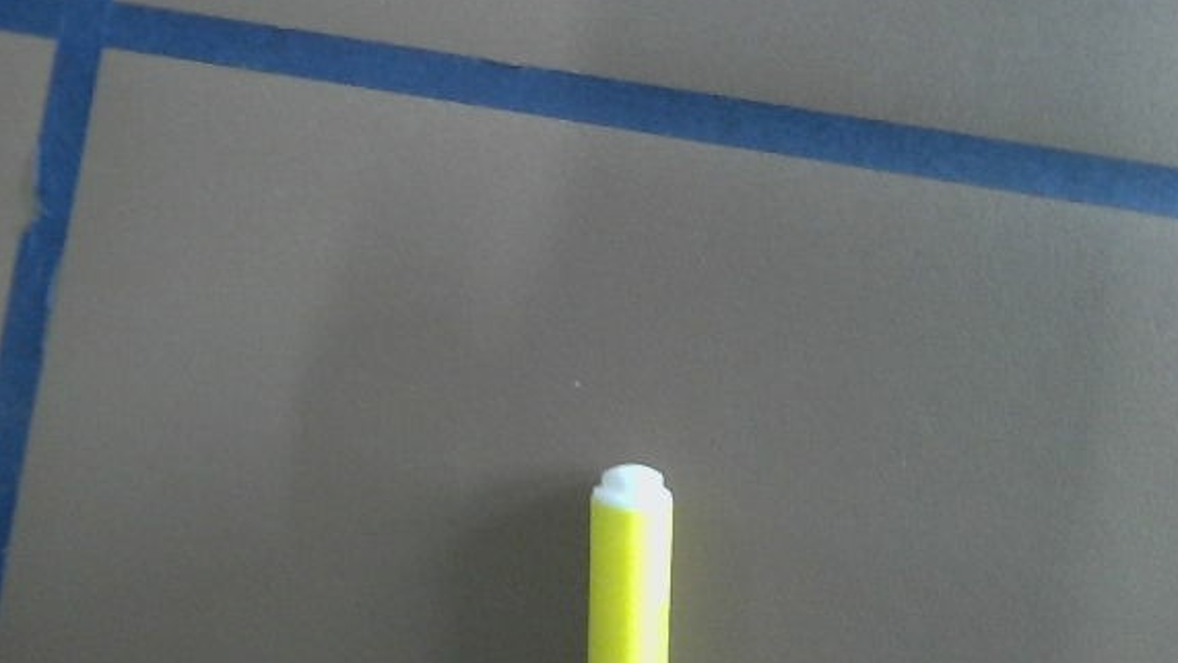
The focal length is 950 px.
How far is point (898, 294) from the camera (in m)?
0.20
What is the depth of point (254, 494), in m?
0.20
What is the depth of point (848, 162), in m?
0.20
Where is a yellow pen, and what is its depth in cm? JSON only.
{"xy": [630, 500], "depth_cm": 18.7}
